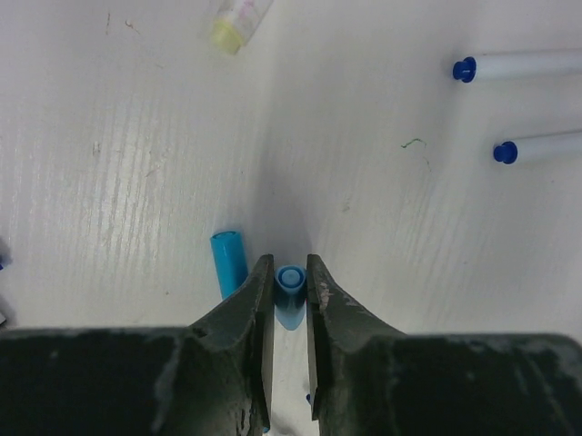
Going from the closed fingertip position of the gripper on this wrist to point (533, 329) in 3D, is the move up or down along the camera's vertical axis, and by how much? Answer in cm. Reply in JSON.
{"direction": "down", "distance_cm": 3.9}

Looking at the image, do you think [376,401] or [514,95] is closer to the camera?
[376,401]

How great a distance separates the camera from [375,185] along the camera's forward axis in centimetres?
14.9

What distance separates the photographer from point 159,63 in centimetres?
12.6

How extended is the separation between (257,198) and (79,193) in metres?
0.067

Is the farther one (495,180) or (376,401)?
(495,180)

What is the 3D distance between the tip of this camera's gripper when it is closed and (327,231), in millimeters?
21

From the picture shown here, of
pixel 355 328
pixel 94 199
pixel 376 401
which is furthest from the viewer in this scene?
pixel 94 199

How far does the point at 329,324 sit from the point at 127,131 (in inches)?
4.03

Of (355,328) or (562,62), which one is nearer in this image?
(355,328)

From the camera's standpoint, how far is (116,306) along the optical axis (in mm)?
144

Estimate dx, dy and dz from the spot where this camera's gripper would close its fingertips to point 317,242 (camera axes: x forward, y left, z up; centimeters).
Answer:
(0.2, -1.1, 0.8)

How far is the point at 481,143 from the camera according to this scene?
0.500 feet

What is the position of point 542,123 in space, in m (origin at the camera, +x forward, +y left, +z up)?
(0.155, -0.108, 0.042)

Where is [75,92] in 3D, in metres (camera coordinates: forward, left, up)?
(0.124, 0.078, 0.044)

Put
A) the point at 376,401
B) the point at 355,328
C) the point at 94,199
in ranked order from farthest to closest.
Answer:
the point at 94,199, the point at 355,328, the point at 376,401

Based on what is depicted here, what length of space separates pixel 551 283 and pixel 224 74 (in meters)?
0.183

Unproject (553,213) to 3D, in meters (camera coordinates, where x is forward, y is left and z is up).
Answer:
(0.166, -0.122, 0.002)

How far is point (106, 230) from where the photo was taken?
13.7 centimetres

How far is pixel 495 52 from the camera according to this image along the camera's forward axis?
0.144m

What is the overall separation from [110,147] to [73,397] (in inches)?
4.67

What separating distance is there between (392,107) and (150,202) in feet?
0.337

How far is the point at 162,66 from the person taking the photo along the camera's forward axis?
12.6 centimetres

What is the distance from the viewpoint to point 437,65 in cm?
14.2

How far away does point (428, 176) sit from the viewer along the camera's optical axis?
0.152 m

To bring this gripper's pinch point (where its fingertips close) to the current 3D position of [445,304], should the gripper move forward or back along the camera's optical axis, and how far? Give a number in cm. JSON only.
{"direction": "forward", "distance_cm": 1.9}

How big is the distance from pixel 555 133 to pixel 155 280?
18.5 centimetres
